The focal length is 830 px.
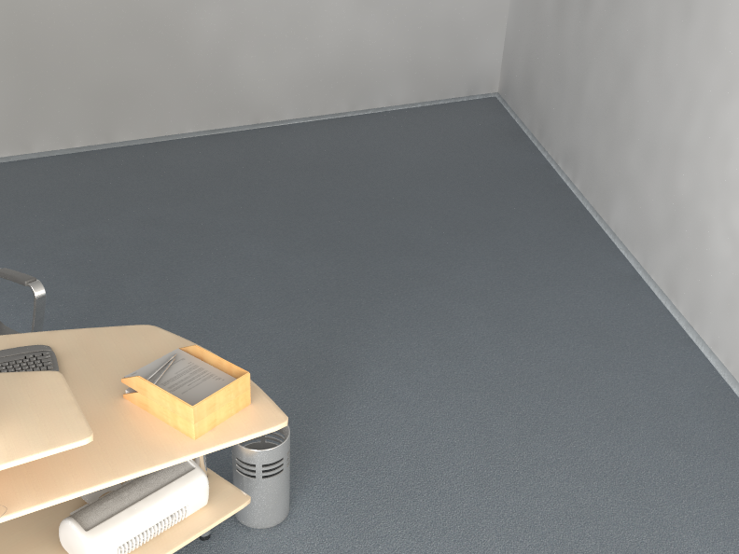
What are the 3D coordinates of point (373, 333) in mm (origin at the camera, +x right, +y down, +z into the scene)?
(22, 291, 4260)

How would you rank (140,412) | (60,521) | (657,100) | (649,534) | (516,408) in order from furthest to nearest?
(657,100) → (516,408) → (649,534) → (60,521) → (140,412)

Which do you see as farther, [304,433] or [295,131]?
[295,131]

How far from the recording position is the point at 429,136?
23.5 feet

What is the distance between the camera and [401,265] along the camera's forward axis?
195 inches

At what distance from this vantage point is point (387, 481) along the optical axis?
129 inches

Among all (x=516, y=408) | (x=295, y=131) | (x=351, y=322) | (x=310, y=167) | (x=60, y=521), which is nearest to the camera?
(x=60, y=521)

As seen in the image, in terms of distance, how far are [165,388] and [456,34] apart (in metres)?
6.21

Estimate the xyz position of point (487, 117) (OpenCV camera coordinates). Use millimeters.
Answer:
(1096, -1476, 7729)

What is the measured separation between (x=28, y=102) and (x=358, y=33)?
2.82 meters

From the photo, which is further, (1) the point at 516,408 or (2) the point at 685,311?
(2) the point at 685,311

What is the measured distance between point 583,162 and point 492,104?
2272 mm

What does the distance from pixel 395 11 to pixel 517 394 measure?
4605mm

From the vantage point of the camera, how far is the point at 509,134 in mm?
7319

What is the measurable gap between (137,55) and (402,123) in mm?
2356

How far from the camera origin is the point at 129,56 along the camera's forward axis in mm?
6298

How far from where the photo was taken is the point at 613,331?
4.40 meters

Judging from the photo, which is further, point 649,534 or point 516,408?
point 516,408

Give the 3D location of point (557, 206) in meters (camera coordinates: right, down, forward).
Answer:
(1.34, -0.50, 5.91)

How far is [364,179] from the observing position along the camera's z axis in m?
6.18

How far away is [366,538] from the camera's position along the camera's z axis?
2994 millimetres

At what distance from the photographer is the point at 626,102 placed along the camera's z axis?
209 inches

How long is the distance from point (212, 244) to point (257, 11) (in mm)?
2528
